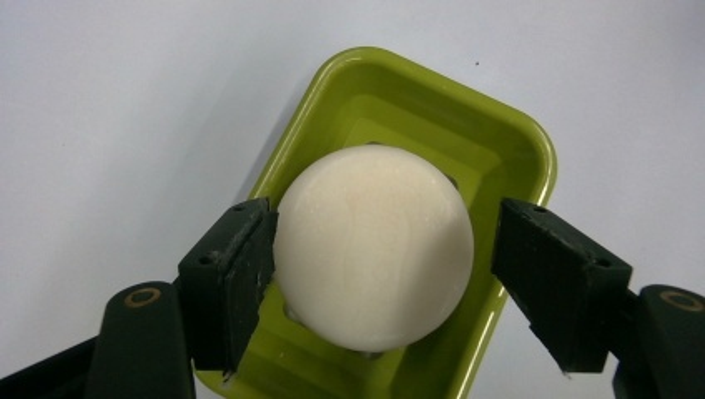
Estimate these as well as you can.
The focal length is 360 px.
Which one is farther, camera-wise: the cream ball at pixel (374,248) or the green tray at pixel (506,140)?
The green tray
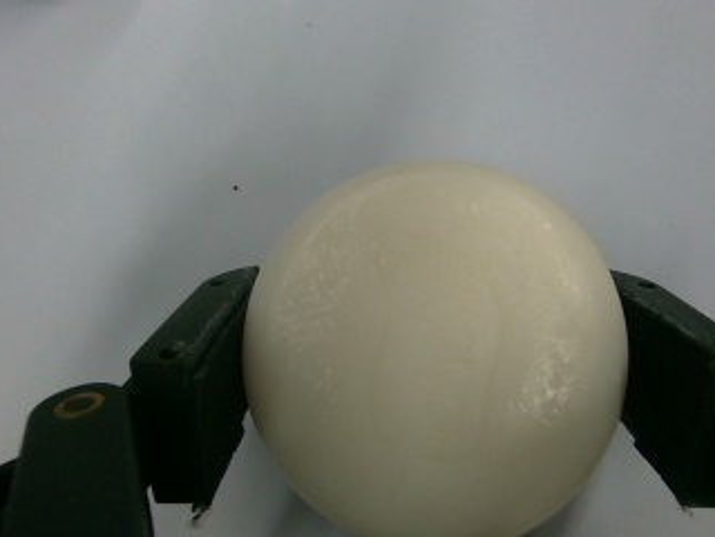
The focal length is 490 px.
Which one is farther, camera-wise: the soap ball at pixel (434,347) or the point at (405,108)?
The point at (405,108)
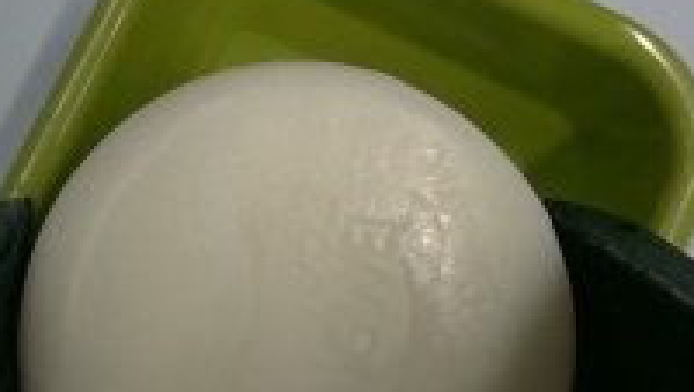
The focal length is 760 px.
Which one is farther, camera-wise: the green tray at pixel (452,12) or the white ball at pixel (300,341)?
The green tray
